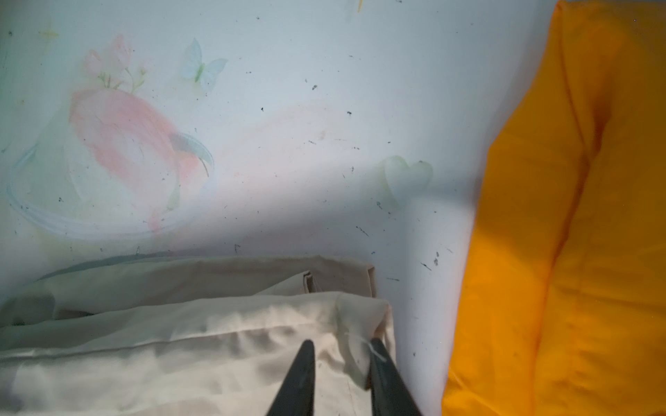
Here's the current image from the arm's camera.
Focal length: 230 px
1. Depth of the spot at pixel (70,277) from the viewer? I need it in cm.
23.9
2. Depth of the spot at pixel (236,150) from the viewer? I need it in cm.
20.5
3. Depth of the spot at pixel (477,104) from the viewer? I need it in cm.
16.3
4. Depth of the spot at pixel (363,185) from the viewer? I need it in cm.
18.0
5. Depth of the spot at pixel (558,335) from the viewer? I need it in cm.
13.2
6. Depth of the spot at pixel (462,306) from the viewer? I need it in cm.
15.9
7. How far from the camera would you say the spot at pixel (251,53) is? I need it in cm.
20.0
